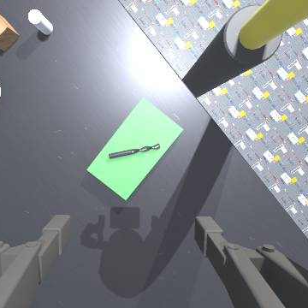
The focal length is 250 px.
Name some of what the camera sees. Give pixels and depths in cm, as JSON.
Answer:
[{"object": "box", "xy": [131, 137], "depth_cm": 40.7}, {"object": "cylinder", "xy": [40, 21], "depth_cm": 36.3}]

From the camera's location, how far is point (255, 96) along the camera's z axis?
4.431ft

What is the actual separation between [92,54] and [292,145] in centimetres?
129.1

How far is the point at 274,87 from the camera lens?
1349 mm

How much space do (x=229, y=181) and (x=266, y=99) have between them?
1.07m

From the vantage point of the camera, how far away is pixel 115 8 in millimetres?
406

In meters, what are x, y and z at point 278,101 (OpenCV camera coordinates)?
(0.643, -0.275, 1.358)

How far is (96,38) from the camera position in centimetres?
41.0

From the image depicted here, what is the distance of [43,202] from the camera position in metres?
0.44

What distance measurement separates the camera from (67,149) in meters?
0.43

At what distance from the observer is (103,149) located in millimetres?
408

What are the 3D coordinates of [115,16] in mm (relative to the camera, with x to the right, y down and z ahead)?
(-66, -229, 407)

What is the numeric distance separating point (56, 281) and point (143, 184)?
0.25 meters

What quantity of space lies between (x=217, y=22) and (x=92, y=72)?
1.12m

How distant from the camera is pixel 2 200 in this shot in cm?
43.7
